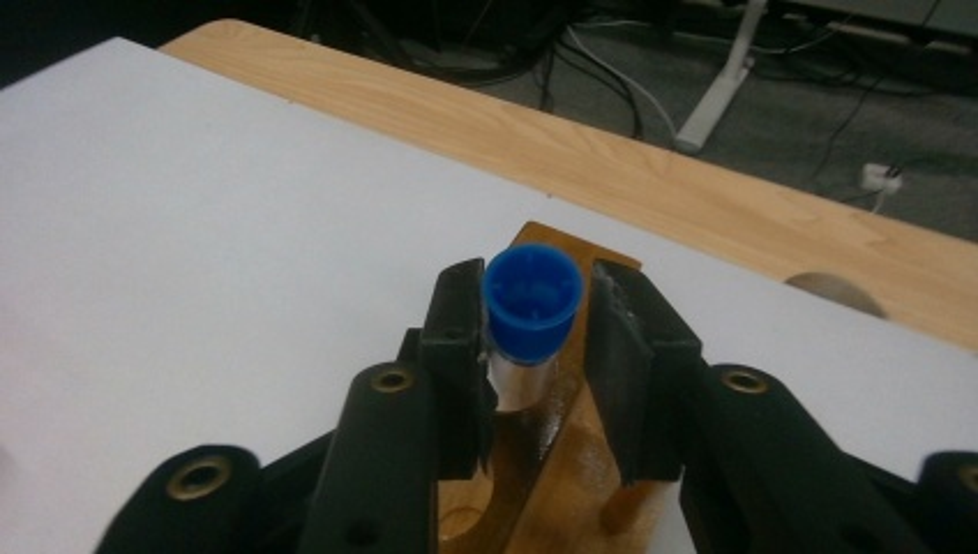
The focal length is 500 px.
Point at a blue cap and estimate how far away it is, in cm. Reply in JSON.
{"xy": [531, 280], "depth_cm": 8.1}
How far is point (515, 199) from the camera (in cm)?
27.8
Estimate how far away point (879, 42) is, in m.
1.58
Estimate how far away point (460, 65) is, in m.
1.45
